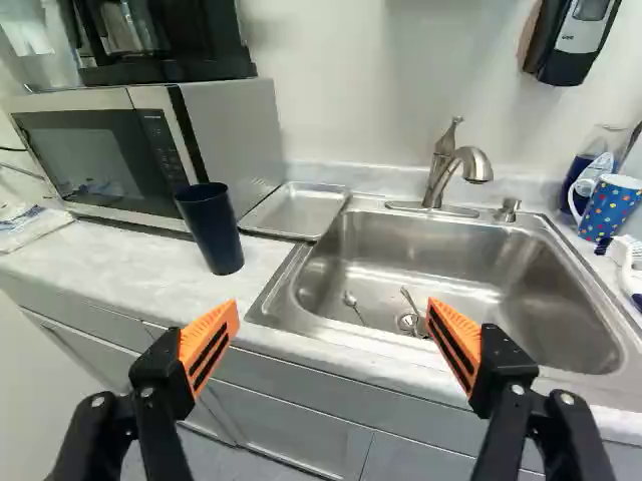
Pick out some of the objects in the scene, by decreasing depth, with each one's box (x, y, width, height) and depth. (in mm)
- metal tray: [238, 181, 112, 60]; 709 mm
- metal spoon: [342, 290, 25, 37]; 700 mm
- stainless steel sink: [248, 197, 394, 196]; 632 mm
- metal faucet: [385, 116, 109, 101]; 602 mm
- silver microwave: [2, 78, 283, 152]; 484 mm
- black coffee maker: [59, 0, 198, 86]; 479 mm
- dark blue cup: [175, 182, 69, 94]; 398 mm

